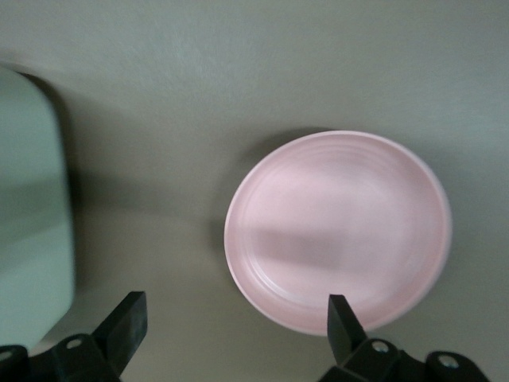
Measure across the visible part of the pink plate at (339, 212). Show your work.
True size ≈ 20.6 cm
Edges: (225, 245), (449, 218)
Size in pixels = √((449 - 225)² + (245 - 218)²) = 226 px
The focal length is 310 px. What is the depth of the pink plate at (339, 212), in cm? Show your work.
Depth = focal length × true size / size in pixels = 310 × 20.6 / 226 = 28.3 cm
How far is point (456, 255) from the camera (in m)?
0.301
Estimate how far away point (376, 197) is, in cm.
28.7
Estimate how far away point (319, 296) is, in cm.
31.6
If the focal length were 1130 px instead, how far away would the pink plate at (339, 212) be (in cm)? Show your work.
Depth = focal length × true size / size in pixels = 1130 × 20.6 / 226 = 103.0 cm
